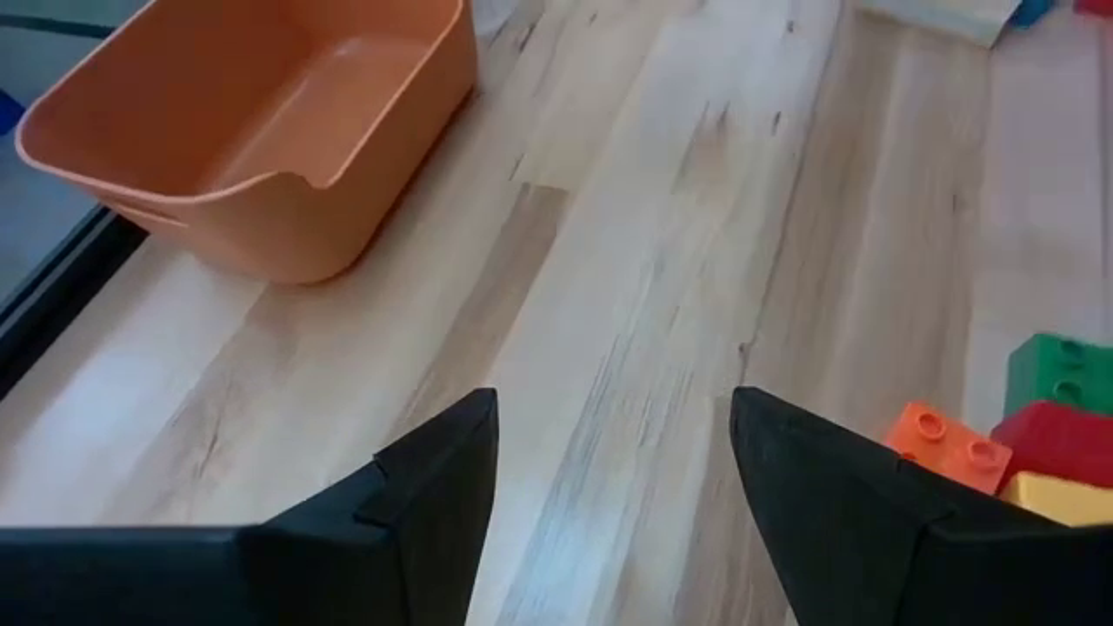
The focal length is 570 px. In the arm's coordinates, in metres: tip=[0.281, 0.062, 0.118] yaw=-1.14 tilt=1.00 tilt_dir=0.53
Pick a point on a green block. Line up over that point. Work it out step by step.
Green block: pixel (1061, 367)
Where the gripper would land: (638, 556)
Gap right in the image ≈ 0.146 m
Gap up in the image ≈ 0.049 m
Image right, in the arm's axes = (cos(yaw), sin(yaw)) = (cos(-1.14), sin(-1.14)) = (0.418, -0.909)
Image up, in the arm's axes = (-sin(yaw), cos(yaw)) = (0.909, 0.418)
Move = gap right · image right + gap up · image up = 0.146 · (0.418, -0.909) + 0.049 · (0.909, 0.418) = (0.106, -0.112) m
Target = tip + move = (0.281, 0.062) + (0.106, -0.112) = (0.387, -0.050) m
Length of the move = √(0.106² + (-0.112)²) = 0.154 m
Lined up before the move (within 0.02 m)? 0.154 ≥ 0.02, so no
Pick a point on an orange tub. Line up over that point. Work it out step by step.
Orange tub: pixel (246, 122)
Where the gripper would land: (638, 556)
Gap right in the image ≈ -0.211 m
Gap up in the image ≈ 0.242 m
Image right, in the arm's axes = (cos(yaw), sin(yaw)) = (cos(-1.14), sin(-1.14)) = (0.418, -0.909)
Image up, in the arm's axes = (-sin(yaw), cos(yaw)) = (0.909, 0.418)
Move = gap right · image right + gap up · image up = -0.211 · (0.418, -0.909) + 0.242 · (0.909, 0.418) = (0.132, 0.293) m
Target = tip + move = (0.281, 0.062) + (0.132, 0.293) = (0.413, 0.355) m
Length of the move = √(0.132² + 0.293²) = 0.321 m
Lined up before the move (within 0.02 m)? 0.321 ≥ 0.02, so no
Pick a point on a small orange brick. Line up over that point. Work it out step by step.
Small orange brick: pixel (929, 437)
Where the gripper would land: (638, 556)
Gap right in the image ≈ 0.096 m
Gap up in the image ≈ 0.027 m
Image right, in the arm's axes = (cos(yaw), sin(yaw)) = (cos(-1.14), sin(-1.14)) = (0.418, -0.909)
Image up, in the arm's axes = (-sin(yaw), cos(yaw)) = (0.909, 0.418)
Move = gap right · image right + gap up · image up = 0.096 · (0.418, -0.909) + 0.027 · (0.909, 0.418) = (0.065, -0.076) m
Target = tip + move = (0.281, 0.062) + (0.065, -0.076) = (0.346, -0.014) m
Length of the move = √(0.065² + (-0.076)²) = 0.100 m
Lined up before the move (within 0.02 m)? 0.100 ≥ 0.02, so no
